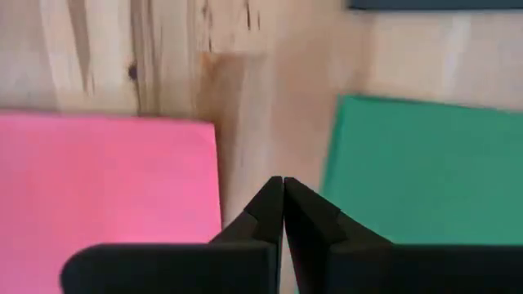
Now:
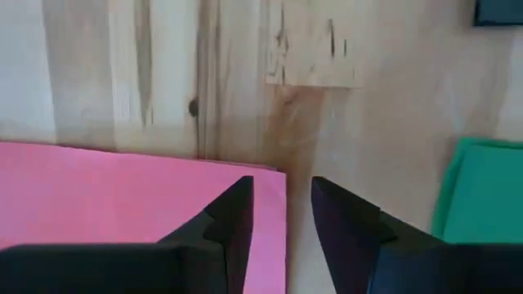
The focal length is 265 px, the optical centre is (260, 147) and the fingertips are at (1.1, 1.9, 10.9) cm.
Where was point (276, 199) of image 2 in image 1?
[209, 147]
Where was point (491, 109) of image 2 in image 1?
[363, 72]
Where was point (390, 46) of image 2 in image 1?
[292, 22]
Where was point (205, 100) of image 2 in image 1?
[143, 65]
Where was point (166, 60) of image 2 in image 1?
[102, 29]
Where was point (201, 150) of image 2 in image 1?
[142, 109]
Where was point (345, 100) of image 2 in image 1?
[260, 65]
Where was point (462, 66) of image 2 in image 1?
[342, 39]
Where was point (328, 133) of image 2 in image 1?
[248, 92]
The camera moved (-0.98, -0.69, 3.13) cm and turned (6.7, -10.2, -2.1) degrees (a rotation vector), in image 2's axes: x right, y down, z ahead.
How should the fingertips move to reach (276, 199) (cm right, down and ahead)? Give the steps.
Same point in image 1: (209, 147)
Lens distortion: small
Corrected for the turn = (209, 147) rotated by (-6.7, 10.2, 2.1) degrees = (256, 177)
Shift in y = 177 - 199 = -22 px
Pixels from centre = 177 - 147 = 30 px
Depth = (focal length * move down - pixels from centre * move ahead) / shift = (265 * (-0.69) - 30 * 3.13) / (-22) = (-182.85 - 93.9) / (-22) = -276.75 / (-22) = 12.6 cm
Right of the camera = (x - centre x) * depth / focal length = (276 - 260) * 12.6 / 265 = 0.8 cm
Down from the camera = (y - centre y) * depth / focal length = (199 - 147) * 12.6 / 265 = 2.5 cm
Offset = (right, down, depth) - fingertips = (0.8, 2.5, 12.6) - (1.1, 1.9, 10.9) = (-0.3, 0.6, 1.7) cm
Would the fingertips close on that exact spot? maybe
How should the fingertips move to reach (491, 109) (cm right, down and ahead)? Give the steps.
Same point in image 1: (363, 72)
Lens distortion: small
Corrected for the turn = (363, 72) rotated by (-6.7, 10.2, 2.1) degrees = (421, 104)
Shift in x = 421 - 491 = -70 px
Pixels from centre = 421 - 260 = 161 px
Depth = (focal length * move right - pixels from centre * move ahead) / shift = (265 * (-0.98) - 161 * 3.13) / (-70) = (-259.7 - 503.93) / (-70) = -763.63 / (-70) = 10.9 cm
Right of the camera ~ 9.7 cm
Down from the camera ~ -1.6 cm
Offset = (right, down, depth) - fingertips = (9.7, -1.6, 10.9) - (1.1, 1.9, 10.9) = (8.6, -3.5, 0.0) cm
Would the fingertips close on that exact spot? no
